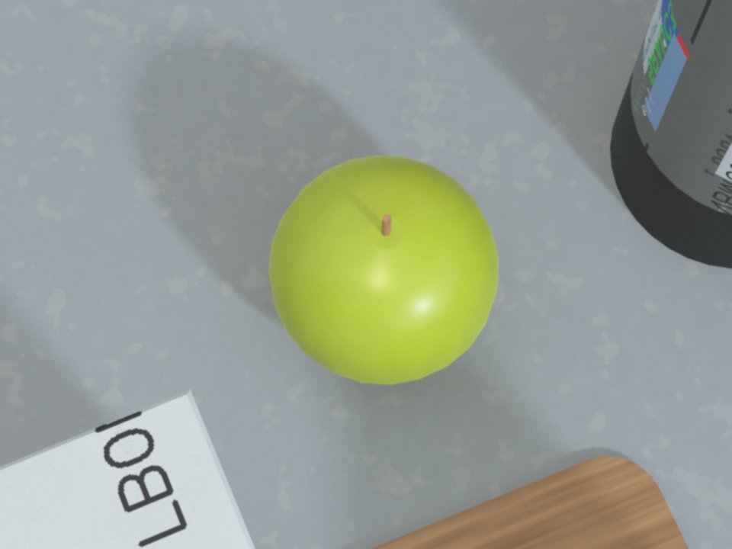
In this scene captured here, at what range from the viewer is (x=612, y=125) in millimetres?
509

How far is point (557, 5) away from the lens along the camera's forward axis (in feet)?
1.716

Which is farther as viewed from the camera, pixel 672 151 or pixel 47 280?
pixel 47 280

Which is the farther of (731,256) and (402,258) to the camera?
(731,256)

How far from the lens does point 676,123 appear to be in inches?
17.05

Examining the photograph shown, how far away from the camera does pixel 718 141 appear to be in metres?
0.422

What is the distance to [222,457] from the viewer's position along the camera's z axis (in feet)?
1.546

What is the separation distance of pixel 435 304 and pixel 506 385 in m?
0.059

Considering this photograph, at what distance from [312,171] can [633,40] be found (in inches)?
4.48

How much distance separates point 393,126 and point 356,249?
0.088 meters

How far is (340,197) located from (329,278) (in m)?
0.023

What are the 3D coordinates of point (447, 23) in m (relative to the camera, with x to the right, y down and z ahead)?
(0.027, -0.082, 0.520)

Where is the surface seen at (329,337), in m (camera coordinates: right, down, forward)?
(-0.010, 0.017, 0.437)

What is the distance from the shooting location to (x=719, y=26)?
38.2 centimetres

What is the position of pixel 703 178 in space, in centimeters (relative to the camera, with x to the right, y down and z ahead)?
(9.4, -2.7, 44.4)

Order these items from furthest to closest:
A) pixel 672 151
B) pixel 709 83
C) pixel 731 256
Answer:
pixel 731 256, pixel 672 151, pixel 709 83

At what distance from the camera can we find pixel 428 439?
474 millimetres

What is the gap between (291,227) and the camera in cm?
44.2

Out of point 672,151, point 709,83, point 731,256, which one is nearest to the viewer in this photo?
point 709,83

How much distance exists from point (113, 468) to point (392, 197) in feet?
0.635

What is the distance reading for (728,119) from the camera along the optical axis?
1.343 ft

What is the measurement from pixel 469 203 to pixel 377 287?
40mm
